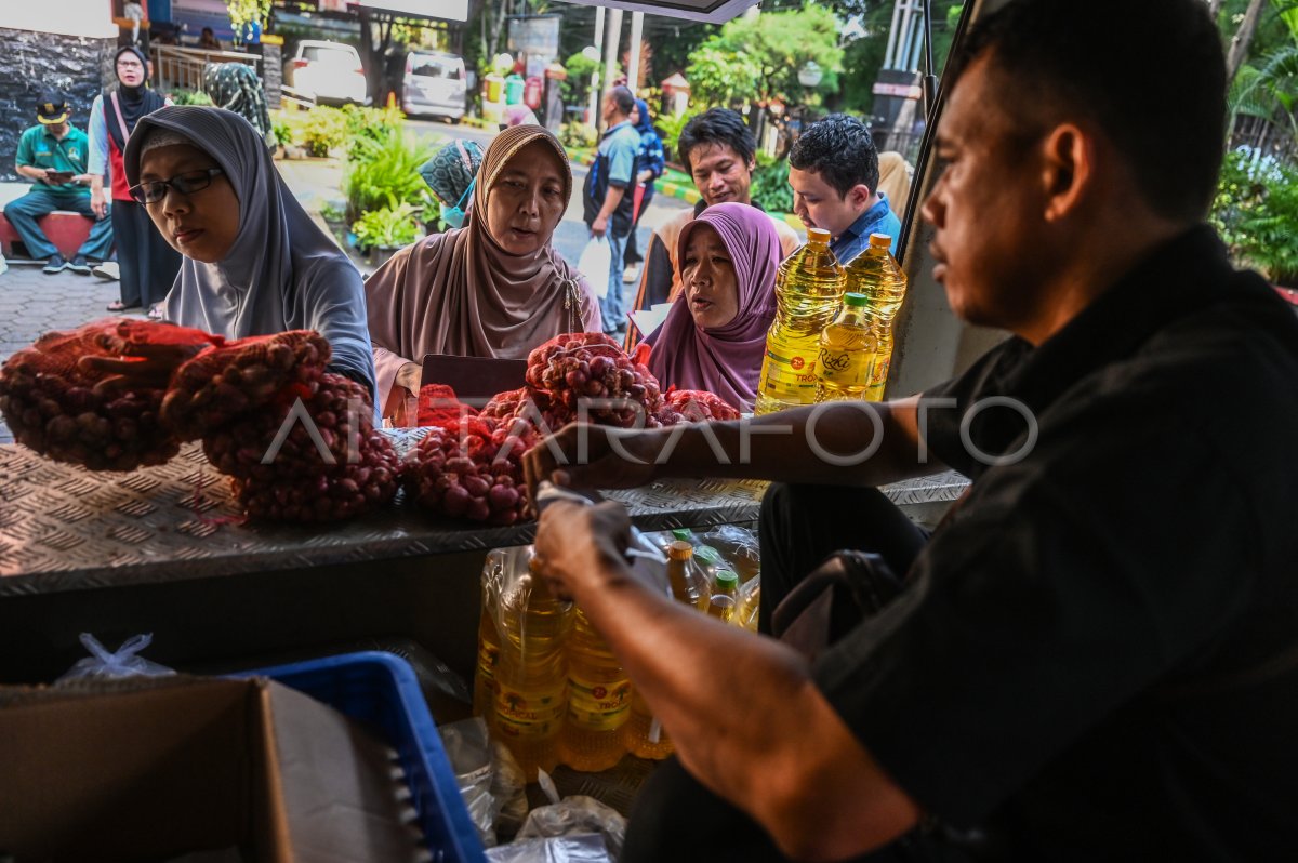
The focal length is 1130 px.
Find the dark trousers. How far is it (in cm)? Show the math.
Location: (826, 533)
Edge pixels: (762, 552), (903, 515)
Apparent size = √((903 - 762)² + (552 - 515)²) = 146 px
Actual size ≈ 16.0 cm
Distance = focal length × actual size / apparent size = 1130 × 16.0 / 146 = 123.8 cm
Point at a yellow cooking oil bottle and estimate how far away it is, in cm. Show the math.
Location: (532, 673)
Edge pixels: (532, 556), (532, 781)
Apparent size = 781 - 556 = 225 px
Actual size ≈ 29.4 cm
Distance = focal length × actual size / apparent size = 1130 × 29.4 / 225 = 147.7 cm
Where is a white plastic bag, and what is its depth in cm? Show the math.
Location: (116, 661)
Edge pixels: (54, 681), (171, 668)
Apparent size = √((171 - 54)² + (681 - 668)²) = 118 px
Actual size ≈ 13.3 cm
Distance = focal length × actual size / apparent size = 1130 × 13.3 / 118 = 127.4 cm
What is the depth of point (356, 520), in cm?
131.1
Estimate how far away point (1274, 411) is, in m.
0.816
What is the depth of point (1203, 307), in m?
0.884
